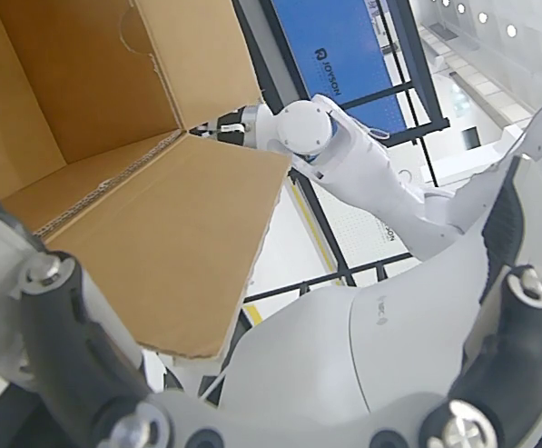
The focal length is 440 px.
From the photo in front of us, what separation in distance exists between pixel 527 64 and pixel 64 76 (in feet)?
21.913

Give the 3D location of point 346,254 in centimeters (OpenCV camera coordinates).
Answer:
(66.8, 27.1, 392.2)

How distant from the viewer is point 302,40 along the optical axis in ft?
10.069

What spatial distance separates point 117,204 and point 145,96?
198mm

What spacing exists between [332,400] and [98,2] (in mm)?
477

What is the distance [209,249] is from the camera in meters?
0.282

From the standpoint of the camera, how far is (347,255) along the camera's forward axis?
392.4cm

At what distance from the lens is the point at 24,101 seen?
18.50 inches

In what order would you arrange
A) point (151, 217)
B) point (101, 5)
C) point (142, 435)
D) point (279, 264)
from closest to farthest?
1. point (142, 435)
2. point (151, 217)
3. point (101, 5)
4. point (279, 264)

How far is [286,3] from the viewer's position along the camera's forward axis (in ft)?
9.636

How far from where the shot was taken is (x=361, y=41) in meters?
3.019

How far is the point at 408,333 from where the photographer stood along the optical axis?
1.467 feet

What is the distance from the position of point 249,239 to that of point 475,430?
0.240 m

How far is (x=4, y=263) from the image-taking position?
0.266ft

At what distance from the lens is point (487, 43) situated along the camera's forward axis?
5.941 metres

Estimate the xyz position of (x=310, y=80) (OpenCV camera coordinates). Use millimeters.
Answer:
(303, -1095, 3223)

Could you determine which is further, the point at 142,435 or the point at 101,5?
the point at 101,5

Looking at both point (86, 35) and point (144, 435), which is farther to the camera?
point (86, 35)

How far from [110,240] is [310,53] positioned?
3.136m

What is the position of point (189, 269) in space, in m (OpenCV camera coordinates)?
(-0.047, 0.025, 0.262)

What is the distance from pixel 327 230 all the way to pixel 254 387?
3.228 metres

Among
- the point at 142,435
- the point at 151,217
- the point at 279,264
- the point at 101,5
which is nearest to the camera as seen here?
the point at 142,435
